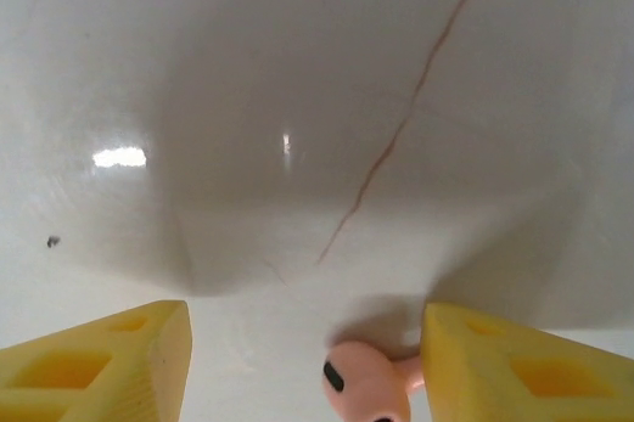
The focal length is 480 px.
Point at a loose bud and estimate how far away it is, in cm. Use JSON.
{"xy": [369, 398], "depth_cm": 8.6}
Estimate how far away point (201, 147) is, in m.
0.079
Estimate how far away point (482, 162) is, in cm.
7.4
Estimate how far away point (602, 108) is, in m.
0.067
